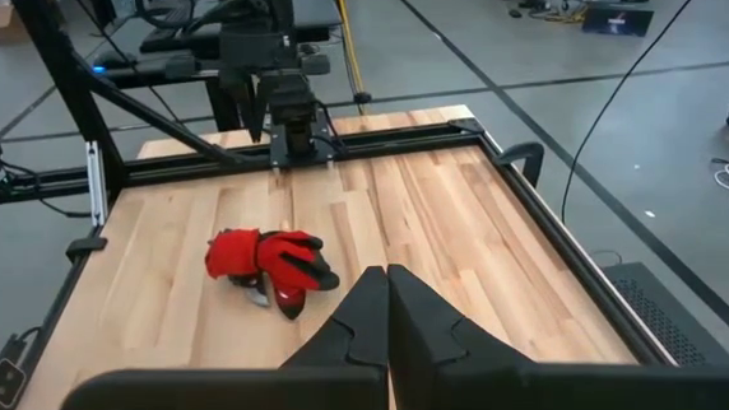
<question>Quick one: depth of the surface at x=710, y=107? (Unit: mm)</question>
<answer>2796 millimeters</answer>
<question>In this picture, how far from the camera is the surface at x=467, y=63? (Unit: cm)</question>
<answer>356.1 centimeters</answer>
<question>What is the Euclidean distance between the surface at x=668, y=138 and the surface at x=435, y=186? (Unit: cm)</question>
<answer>246.8 centimeters</answer>
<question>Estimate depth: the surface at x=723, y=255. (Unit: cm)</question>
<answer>178.7 centimeters</answer>
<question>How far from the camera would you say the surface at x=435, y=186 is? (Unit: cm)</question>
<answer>76.2 centimeters</answer>
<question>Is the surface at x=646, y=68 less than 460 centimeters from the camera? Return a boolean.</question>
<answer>true</answer>
